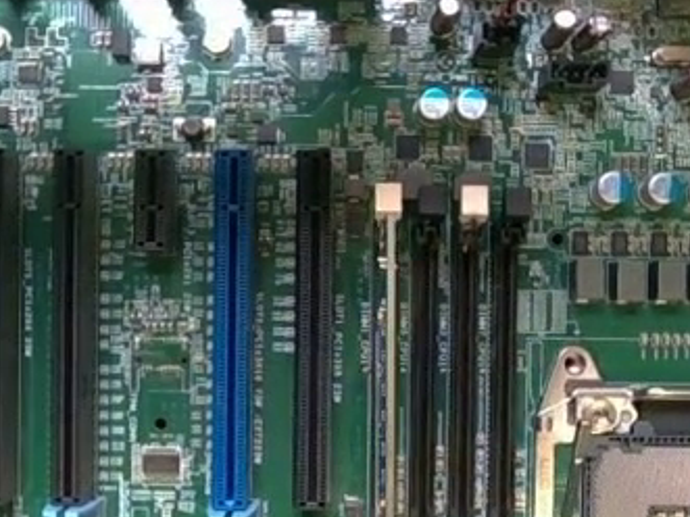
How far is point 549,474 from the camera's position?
8.24 inches

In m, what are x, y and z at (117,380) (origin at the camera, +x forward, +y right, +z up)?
(0.211, -0.059, -0.032)

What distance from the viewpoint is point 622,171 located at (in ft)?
0.712

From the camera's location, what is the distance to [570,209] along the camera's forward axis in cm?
21.6

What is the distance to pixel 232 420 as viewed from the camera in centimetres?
20.4

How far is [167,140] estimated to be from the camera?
0.217 meters

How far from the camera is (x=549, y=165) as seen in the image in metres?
0.217

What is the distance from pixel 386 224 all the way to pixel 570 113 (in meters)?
0.059

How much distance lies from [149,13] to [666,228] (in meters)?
0.146

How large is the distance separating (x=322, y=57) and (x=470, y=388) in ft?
0.309

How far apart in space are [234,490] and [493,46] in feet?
0.417

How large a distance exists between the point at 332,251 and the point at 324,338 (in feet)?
0.074

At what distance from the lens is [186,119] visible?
0.215m

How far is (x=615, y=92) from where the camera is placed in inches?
8.63

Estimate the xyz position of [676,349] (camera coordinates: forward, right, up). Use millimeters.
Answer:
(213, 86, -24)

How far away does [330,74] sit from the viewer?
0.219 metres

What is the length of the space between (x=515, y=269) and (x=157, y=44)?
0.110 m

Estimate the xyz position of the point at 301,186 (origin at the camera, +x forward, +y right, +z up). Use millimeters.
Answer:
(209, -11, 18)
